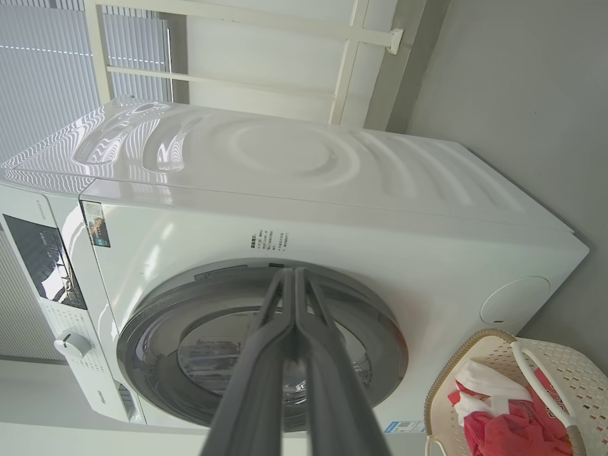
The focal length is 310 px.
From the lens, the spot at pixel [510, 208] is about 50.1 cm away.
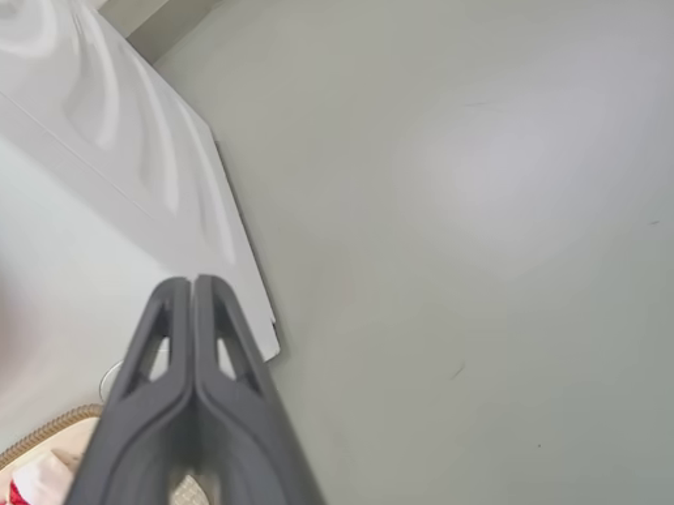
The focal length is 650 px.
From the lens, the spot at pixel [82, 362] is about 54.7 cm away.
